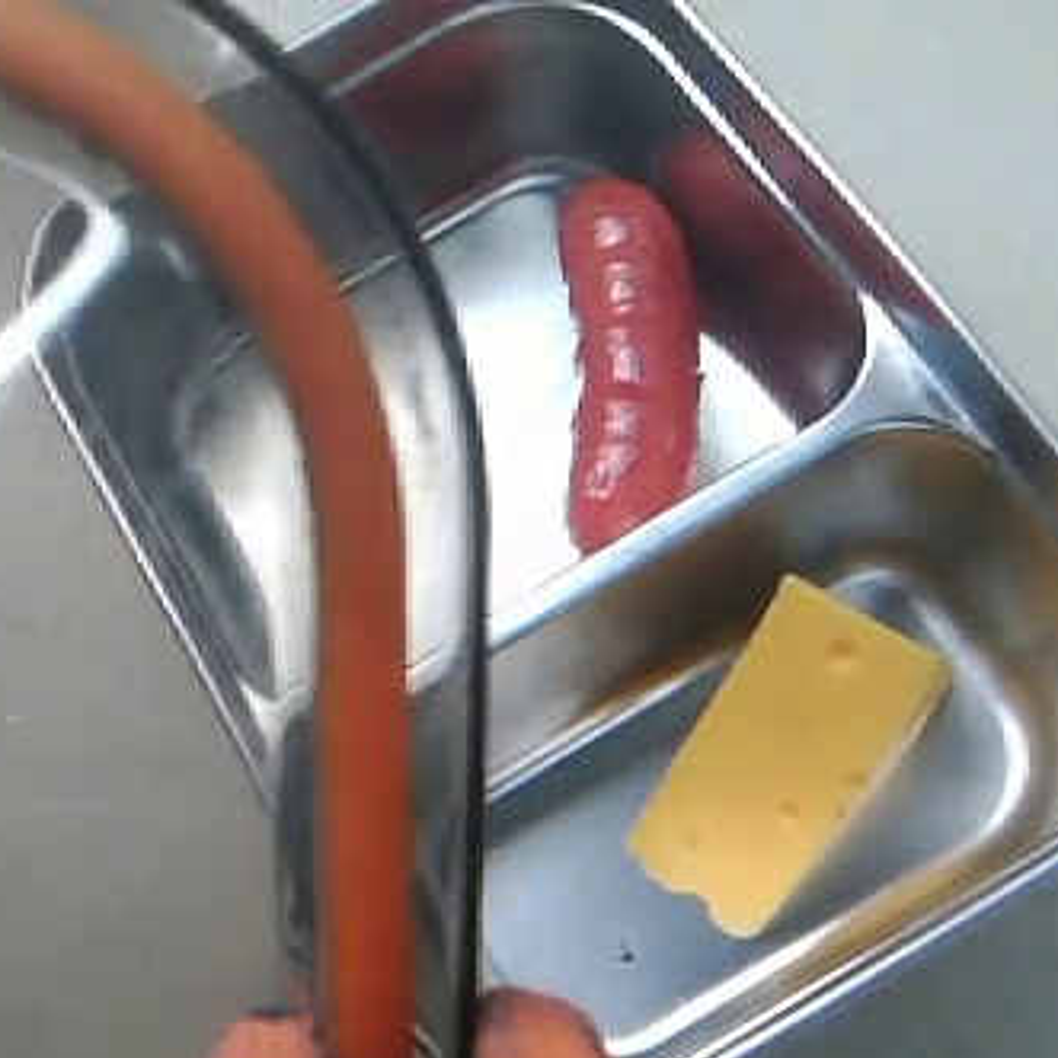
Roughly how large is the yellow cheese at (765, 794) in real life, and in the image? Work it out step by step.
Physical size ≈ 6.5 cm
Edge pixels: (701, 898), (874, 622)
Apparent size = √((874 − 701)² + (898 − 622)²) = 326 px
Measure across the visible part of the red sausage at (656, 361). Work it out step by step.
Physical size ≈ 2.6 cm
Edge pixels: (580, 365), (698, 360)
Apparent size = √((698 − 580)² + (365 − 360)²) = 118 px
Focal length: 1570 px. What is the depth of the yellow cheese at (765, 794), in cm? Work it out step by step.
Distance from the camera = focal length × physical size / apparent size = 1570 × 6.5 / 326 = 31.3 cm
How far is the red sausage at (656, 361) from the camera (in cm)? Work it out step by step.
Distance from the camera = focal length × physical size / apparent size = 1570 × 2.6 / 118 = 34.6 cm
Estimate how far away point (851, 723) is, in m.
0.293
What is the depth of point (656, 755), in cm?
33.1
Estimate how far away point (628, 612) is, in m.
0.310
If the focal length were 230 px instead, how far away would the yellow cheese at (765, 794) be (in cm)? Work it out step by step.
Distance from the camera = focal length × physical size / apparent size = 230 × 6.5 / 326 = 4.6 cm
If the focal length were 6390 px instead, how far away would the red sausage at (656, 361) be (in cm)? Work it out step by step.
Distance from the camera = focal length × physical size / apparent size = 6390 × 2.6 / 118 = 140.8 cm
